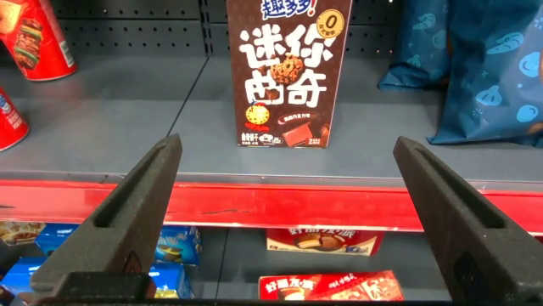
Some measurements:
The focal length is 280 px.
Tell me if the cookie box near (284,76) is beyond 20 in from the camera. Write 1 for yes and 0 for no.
0
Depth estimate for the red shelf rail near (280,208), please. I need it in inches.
10.0 in
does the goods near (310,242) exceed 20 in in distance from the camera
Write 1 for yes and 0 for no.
1
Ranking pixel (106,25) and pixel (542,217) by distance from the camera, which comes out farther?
pixel (106,25)
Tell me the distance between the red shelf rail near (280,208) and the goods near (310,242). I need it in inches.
15.8 in
